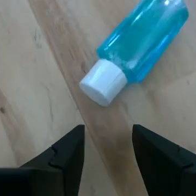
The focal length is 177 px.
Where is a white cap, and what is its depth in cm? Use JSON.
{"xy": [103, 81], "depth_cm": 9.9}
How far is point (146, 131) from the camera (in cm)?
9.3
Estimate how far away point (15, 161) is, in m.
0.103
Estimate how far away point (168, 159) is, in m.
0.065
